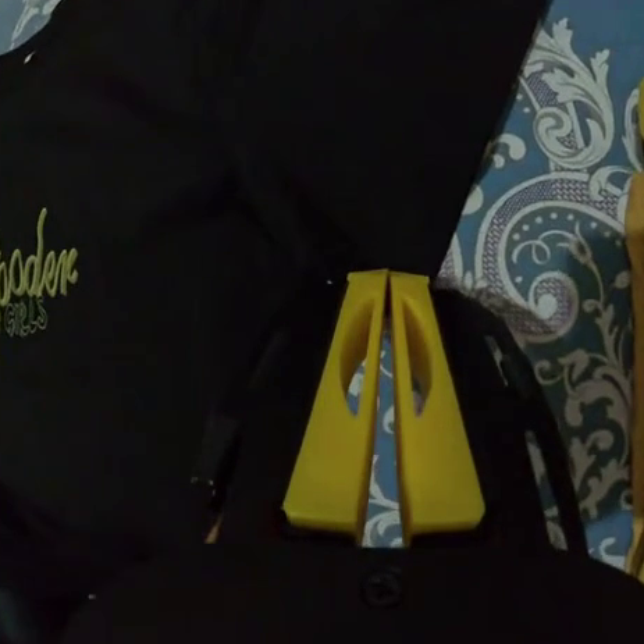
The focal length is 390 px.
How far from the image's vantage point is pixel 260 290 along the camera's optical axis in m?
0.236

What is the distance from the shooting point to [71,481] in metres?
0.330

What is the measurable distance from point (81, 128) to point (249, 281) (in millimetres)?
226

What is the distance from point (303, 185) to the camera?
217 millimetres

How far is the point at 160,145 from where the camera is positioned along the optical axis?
0.254 metres

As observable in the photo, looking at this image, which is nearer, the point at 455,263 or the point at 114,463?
the point at 455,263

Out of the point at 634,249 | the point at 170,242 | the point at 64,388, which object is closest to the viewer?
the point at 634,249

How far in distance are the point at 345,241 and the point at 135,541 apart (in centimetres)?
32.3

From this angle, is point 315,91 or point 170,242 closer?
point 315,91

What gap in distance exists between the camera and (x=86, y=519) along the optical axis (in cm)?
33.1

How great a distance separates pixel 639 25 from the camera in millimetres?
139

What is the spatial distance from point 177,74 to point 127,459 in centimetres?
29.7

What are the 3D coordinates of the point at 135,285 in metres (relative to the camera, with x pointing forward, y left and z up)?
(0.271, 0.137, 0.024)

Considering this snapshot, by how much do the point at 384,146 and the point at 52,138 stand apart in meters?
0.322

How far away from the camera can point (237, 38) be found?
22.3 cm

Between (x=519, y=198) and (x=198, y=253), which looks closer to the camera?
(x=519, y=198)

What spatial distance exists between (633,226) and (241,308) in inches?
9.08

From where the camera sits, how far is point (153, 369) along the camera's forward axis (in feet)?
0.894

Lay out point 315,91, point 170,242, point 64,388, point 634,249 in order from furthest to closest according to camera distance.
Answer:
point 64,388 → point 170,242 → point 315,91 → point 634,249

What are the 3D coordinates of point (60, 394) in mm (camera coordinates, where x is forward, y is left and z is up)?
(320, 242, -69)

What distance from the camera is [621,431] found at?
0.174 meters

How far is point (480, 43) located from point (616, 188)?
0.113 meters

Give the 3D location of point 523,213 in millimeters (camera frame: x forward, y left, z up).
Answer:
(183, -106, 57)
